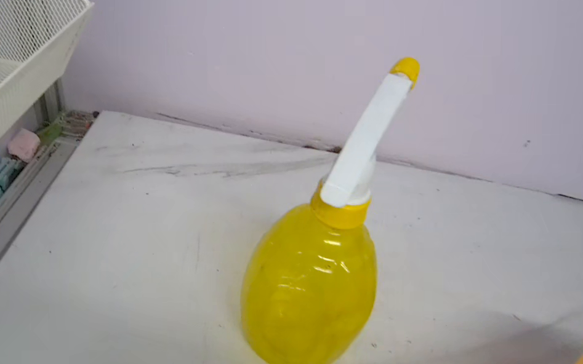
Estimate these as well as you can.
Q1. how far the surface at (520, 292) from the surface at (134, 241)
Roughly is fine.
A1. Roughly 0.35 metres.

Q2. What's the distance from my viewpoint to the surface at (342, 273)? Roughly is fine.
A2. Roughly 0.26 metres.

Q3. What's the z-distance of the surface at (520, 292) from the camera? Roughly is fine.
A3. Roughly 0.43 metres.

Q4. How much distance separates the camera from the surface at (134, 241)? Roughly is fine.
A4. Roughly 0.36 metres.

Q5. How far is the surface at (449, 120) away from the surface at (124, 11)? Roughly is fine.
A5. Roughly 0.36 metres.

